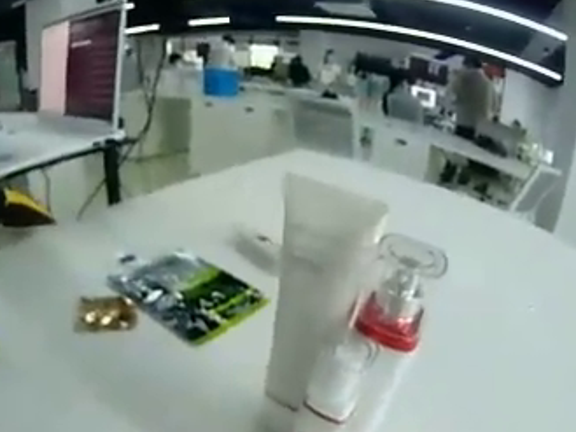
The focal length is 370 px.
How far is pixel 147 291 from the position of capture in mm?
389

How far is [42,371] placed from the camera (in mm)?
253

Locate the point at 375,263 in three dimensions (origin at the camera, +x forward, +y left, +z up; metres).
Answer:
(0.193, -0.047, -0.023)

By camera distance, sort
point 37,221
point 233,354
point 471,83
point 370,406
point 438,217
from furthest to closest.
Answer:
1. point 471,83
2. point 438,217
3. point 233,354
4. point 37,221
5. point 370,406

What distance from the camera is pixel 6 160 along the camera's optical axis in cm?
44.9

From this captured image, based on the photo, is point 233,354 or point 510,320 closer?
point 233,354

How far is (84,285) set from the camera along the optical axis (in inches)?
15.16

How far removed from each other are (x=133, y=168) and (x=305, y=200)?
11.519 ft

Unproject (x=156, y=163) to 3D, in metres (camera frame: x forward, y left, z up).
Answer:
(3.551, 1.286, 0.556)

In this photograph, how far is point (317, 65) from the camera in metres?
5.404

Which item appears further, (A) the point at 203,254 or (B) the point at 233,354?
(A) the point at 203,254

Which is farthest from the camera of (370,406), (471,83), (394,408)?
(471,83)

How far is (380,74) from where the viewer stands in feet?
16.521

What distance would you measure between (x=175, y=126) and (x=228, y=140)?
1.047 meters

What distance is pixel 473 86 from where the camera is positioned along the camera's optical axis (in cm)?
349.3

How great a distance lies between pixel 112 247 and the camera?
477mm

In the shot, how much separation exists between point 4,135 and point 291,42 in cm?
541.5

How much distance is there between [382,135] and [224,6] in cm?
407.8

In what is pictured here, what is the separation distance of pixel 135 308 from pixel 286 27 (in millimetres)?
5789

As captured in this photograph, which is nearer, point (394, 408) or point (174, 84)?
point (394, 408)

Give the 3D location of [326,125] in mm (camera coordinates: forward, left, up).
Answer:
(2081, -234, 519)

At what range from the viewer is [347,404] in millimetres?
179

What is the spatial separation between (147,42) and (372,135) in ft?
13.471
